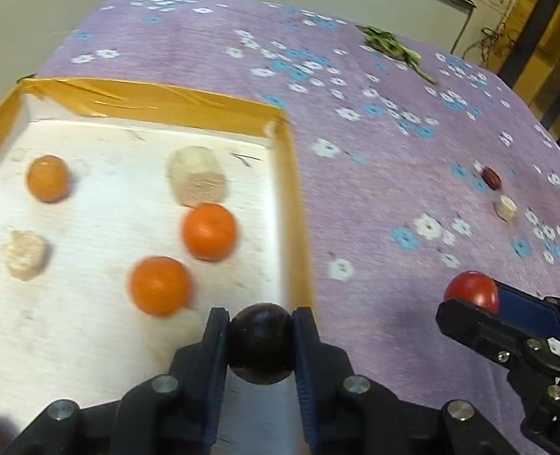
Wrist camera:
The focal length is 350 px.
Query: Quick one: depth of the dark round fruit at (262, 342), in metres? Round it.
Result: 0.11
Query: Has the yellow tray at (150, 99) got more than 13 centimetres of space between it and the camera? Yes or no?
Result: yes
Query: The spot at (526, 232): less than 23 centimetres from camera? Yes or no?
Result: no
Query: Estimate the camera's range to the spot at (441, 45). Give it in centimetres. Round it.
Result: 127
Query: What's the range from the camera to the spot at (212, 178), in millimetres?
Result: 221
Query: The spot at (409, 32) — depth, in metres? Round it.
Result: 1.22
